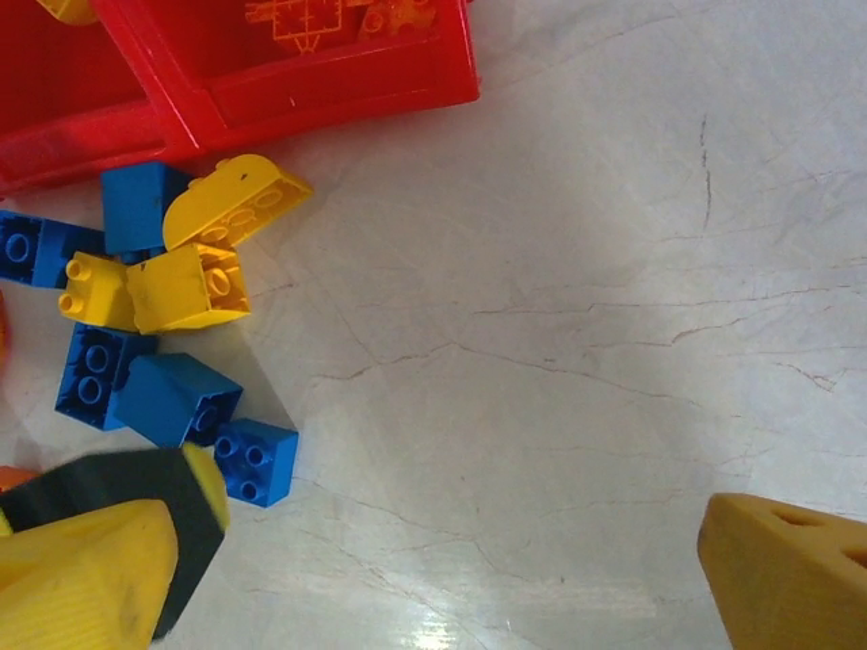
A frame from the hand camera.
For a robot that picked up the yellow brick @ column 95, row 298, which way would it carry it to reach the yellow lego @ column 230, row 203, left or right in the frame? Right
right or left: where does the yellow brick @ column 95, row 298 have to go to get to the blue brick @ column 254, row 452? Right
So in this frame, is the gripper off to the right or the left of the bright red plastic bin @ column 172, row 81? Right
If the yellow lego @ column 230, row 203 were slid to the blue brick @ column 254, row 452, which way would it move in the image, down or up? Down
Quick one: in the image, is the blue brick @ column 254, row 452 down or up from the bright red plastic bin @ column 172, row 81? Down
